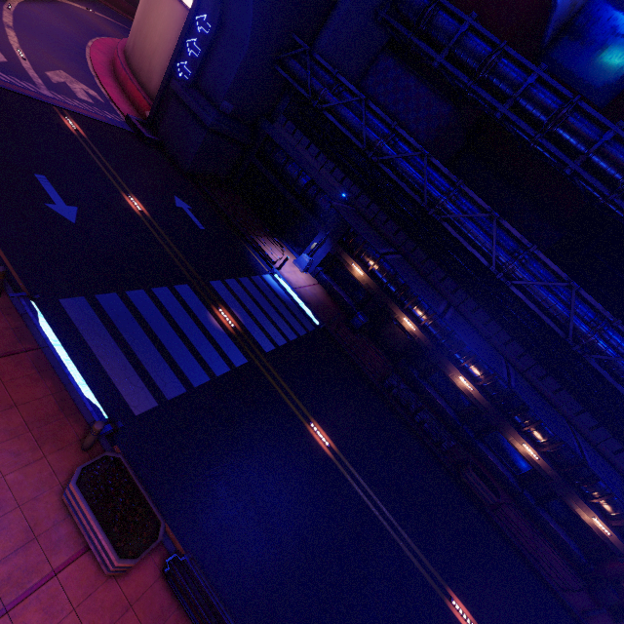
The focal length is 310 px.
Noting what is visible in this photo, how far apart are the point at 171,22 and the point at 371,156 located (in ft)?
57.3

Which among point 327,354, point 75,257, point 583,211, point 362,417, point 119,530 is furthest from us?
point 583,211

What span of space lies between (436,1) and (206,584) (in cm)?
2842

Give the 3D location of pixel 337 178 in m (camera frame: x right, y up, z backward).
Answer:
(1.75, 9.01, -21.12)

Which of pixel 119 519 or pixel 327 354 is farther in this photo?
pixel 327 354

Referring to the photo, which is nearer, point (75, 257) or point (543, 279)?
point (75, 257)

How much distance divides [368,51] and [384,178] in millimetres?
9070

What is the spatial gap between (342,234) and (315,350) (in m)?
8.89

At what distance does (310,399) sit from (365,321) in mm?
8418

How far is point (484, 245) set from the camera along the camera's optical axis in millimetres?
16625

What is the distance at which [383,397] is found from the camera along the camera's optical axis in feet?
59.8

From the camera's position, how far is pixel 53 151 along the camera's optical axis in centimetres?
1452

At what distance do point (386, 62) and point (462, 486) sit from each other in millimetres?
27193

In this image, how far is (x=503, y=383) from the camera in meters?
18.8

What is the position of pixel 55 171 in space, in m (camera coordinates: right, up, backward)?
(-11.28, 6.19, -13.70)

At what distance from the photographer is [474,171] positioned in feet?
88.0

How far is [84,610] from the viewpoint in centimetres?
581

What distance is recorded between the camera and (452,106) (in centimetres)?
2033

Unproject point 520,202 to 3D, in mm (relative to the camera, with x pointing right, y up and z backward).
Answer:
(17149, 9036, -25703)

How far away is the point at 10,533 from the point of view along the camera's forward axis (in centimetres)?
588

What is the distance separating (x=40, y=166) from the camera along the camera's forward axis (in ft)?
43.8

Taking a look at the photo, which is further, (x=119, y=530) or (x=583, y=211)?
(x=583, y=211)

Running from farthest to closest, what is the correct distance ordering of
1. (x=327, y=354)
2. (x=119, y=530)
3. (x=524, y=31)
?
1. (x=524, y=31)
2. (x=327, y=354)
3. (x=119, y=530)
